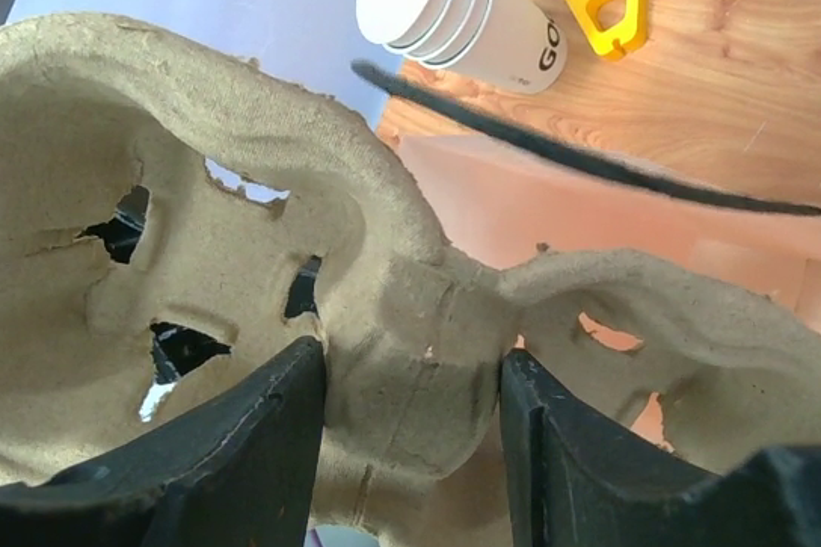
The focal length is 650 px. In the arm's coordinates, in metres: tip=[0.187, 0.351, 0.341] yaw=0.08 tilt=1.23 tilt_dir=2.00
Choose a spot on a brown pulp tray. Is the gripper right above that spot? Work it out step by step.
Brown pulp tray: pixel (76, 219)
Spot straight below the gripper: (411, 354)
Gap right in the image: about -0.050 m
Gap up in the image: about 0.031 m
Image right, in the arm's axes = (cos(yaw), sin(yaw)) = (cos(0.08), sin(0.08)) = (0.997, 0.080)
Image up, in the arm's axes = (-sin(yaw), cos(yaw)) = (-0.080, 0.997)
Move = gap right * image right + gap up * image up = -0.050 * (0.997, 0.080) + 0.031 * (-0.080, 0.997) = (-0.052, 0.027) m
New position = tip + move = (0.187, 0.351) + (-0.052, 0.027) = (0.135, 0.378) m
Length of the move = sqrt((-0.052)^2 + 0.027^2) = 0.059 m
Lined up (within 0.02 m)? 0.059 >= 0.02, so no
